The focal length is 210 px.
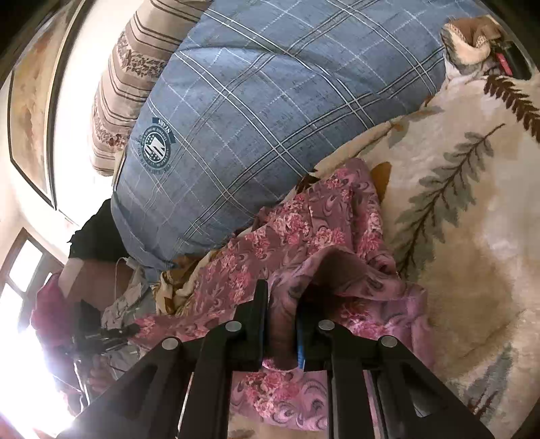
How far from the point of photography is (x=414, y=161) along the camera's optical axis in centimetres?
17.9

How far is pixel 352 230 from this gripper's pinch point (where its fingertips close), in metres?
0.103

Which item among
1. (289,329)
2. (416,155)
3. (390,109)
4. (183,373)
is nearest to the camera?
(183,373)

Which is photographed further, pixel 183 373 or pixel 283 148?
pixel 283 148

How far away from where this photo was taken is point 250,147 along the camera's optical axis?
371 mm

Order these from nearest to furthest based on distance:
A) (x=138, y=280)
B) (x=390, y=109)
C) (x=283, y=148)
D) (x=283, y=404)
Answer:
1. (x=283, y=404)
2. (x=390, y=109)
3. (x=283, y=148)
4. (x=138, y=280)

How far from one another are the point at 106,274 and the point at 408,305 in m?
1.014

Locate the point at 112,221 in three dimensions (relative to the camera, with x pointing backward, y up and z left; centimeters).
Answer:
(-75.6, 4.1, 75.0)

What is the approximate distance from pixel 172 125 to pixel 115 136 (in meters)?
0.304

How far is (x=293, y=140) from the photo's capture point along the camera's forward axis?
1.116 ft

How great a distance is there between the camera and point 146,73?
35.1 cm

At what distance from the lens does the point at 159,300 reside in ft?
1.769

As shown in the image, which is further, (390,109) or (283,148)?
(283,148)

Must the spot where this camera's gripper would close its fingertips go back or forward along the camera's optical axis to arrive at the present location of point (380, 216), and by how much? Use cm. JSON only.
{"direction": "forward", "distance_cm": 4.3}

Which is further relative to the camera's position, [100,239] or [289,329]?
[100,239]

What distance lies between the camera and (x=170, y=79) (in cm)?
34.4

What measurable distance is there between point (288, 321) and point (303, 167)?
323mm

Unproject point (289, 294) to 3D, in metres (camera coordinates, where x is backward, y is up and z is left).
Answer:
(-0.092, -0.030, -0.008)

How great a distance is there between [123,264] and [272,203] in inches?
30.30

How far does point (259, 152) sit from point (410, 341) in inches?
14.46

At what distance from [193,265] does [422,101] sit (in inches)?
26.44

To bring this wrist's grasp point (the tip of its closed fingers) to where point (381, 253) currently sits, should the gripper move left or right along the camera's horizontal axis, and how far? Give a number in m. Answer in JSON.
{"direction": "right", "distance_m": 0.083}

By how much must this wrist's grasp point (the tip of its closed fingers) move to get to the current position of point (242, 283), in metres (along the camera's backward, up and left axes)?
(-0.178, -0.045, 0.047)

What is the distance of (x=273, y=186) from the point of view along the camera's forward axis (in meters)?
0.404

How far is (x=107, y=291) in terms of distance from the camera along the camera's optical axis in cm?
65.5

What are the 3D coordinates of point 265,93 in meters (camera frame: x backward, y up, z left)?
(-0.303, 0.237, 0.013)

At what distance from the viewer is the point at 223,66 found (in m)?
0.294
